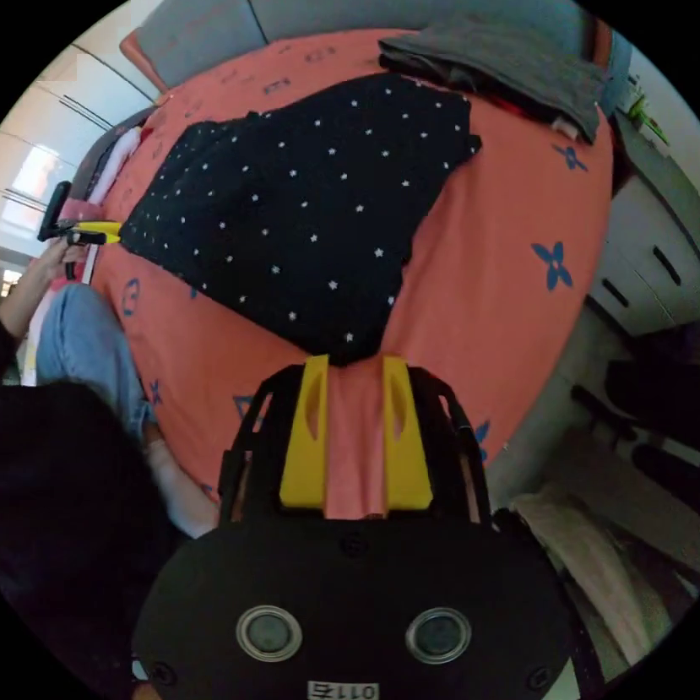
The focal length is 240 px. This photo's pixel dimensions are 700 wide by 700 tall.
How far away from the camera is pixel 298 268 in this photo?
8.07 inches

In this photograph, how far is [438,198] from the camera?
0.606ft

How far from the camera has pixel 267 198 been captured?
22.1 cm

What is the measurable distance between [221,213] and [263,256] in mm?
106

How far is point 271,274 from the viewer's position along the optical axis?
21.2 cm

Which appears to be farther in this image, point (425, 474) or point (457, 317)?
point (457, 317)

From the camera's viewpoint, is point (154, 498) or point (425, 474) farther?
point (154, 498)

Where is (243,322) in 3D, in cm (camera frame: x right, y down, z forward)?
(-10.8, -2.9, 22.5)

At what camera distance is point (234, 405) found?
0.709ft

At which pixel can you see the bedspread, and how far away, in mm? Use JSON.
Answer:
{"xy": [498, 225], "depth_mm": 168}

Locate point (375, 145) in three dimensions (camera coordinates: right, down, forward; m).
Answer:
(0.025, -0.195, 0.177)

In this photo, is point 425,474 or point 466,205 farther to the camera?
point 466,205

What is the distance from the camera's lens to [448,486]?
0.060 metres

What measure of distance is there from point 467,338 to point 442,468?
0.132 metres

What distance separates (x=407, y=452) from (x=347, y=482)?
0.486 ft

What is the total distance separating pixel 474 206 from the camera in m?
0.175

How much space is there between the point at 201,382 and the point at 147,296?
20.3cm

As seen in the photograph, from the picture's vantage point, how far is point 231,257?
228mm

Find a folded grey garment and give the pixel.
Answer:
[507,63]
